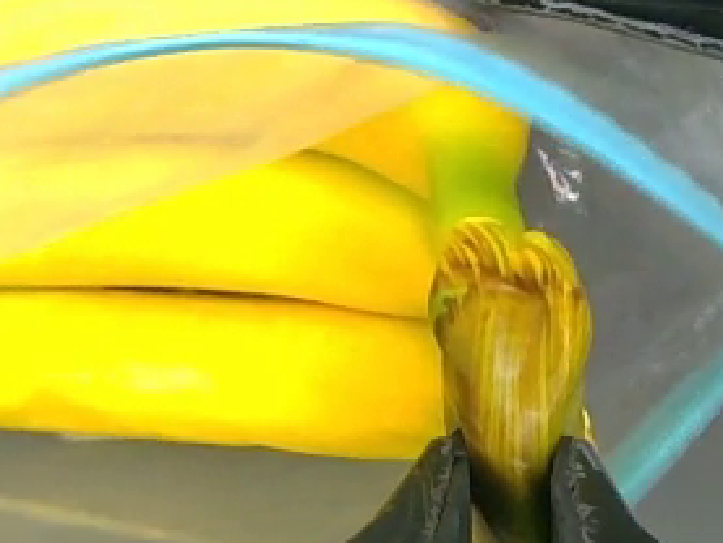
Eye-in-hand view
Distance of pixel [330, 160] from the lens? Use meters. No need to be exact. 0.23 m
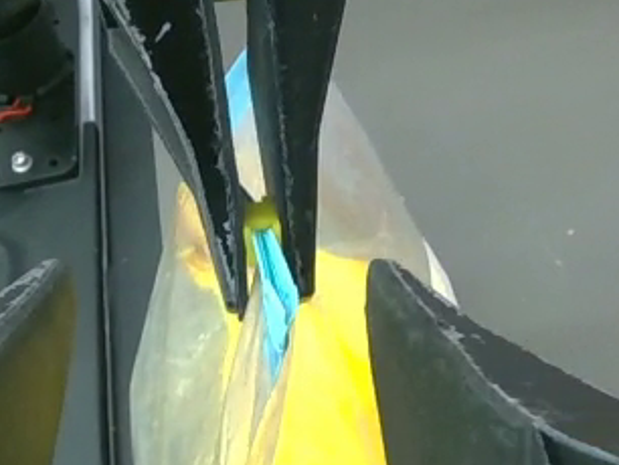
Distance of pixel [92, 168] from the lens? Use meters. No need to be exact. 0.50 m
